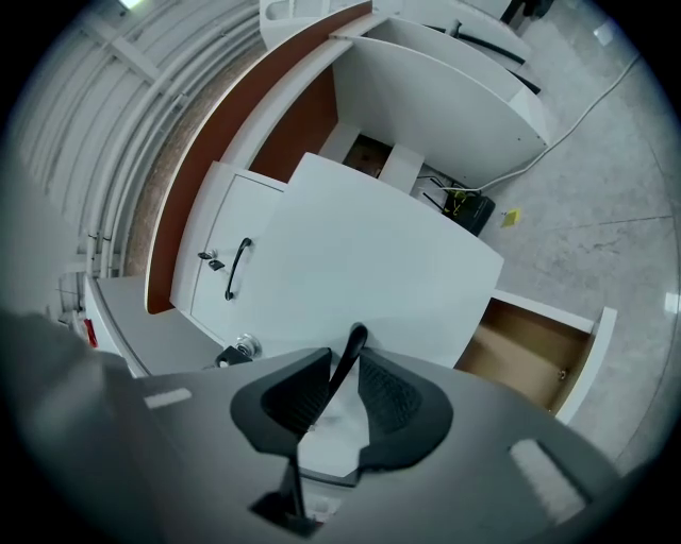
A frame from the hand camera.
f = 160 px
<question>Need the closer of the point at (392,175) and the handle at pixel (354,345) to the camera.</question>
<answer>It's the handle at pixel (354,345).</answer>
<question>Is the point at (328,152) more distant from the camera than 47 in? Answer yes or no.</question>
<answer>No</answer>
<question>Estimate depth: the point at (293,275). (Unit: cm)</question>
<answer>Depth: 10.8 cm.</answer>
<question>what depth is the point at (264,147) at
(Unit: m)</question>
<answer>Looks like 0.300 m.</answer>
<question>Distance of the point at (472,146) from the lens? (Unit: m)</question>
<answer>0.383 m.</answer>
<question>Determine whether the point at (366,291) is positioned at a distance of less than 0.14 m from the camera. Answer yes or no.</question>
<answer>Yes</answer>
